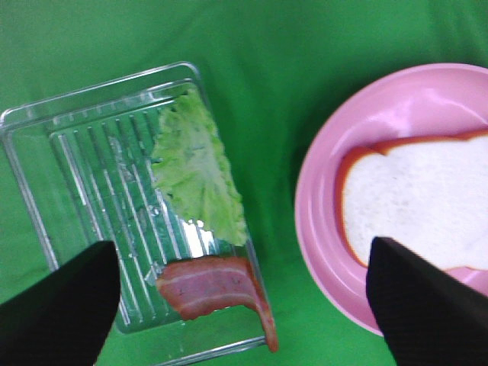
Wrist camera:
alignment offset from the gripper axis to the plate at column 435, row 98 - right by 6 inches, up by 1 inch
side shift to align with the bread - right by 5 inches
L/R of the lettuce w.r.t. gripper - left
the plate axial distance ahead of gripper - 7 inches
